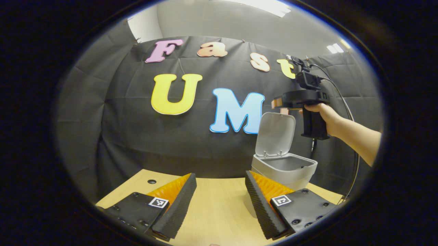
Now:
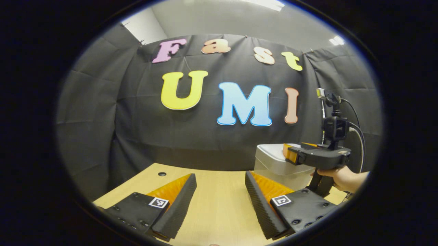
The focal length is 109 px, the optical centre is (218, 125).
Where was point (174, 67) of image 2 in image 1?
[167, 69]
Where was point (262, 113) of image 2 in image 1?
[255, 121]
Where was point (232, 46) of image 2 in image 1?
[229, 51]
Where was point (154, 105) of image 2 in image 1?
[143, 108]
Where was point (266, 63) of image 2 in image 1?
[261, 70]
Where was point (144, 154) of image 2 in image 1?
[131, 159]
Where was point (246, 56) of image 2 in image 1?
[242, 62]
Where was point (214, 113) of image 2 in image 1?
[206, 120]
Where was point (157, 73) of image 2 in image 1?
[149, 74]
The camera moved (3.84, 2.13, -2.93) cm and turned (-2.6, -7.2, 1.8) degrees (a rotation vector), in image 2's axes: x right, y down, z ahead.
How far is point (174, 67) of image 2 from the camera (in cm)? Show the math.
Match in image 1: (167, 69)
Lens distortion: too large to triangulate
Depth ≈ 69.4 cm
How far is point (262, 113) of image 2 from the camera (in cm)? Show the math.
Match in image 1: (255, 121)
Lens distortion: small
Corrected for the turn = (255, 121) rotated by (2.6, 7.2, -1.8) degrees = (271, 114)
Parallax in x = 271 − 262 = 9 px, too small to triangulate
Depth ≈ 75.6 cm
